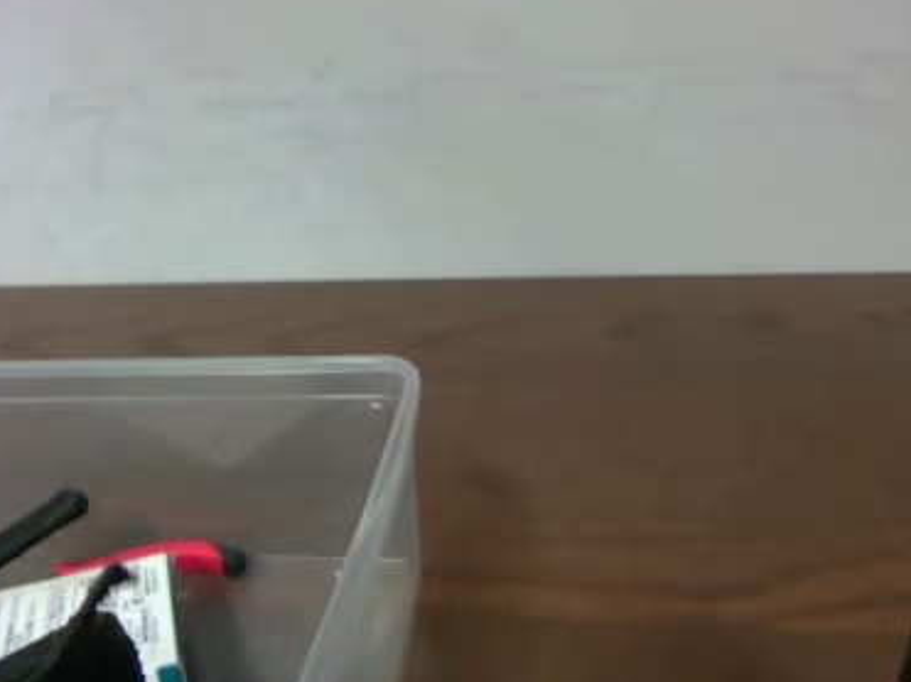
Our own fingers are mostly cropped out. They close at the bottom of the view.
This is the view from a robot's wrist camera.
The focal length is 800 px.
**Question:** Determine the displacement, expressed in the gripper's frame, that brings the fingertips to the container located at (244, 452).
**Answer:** left 0.115m, down 0.093m, forward 0.220m

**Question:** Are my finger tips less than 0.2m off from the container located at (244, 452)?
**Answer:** no

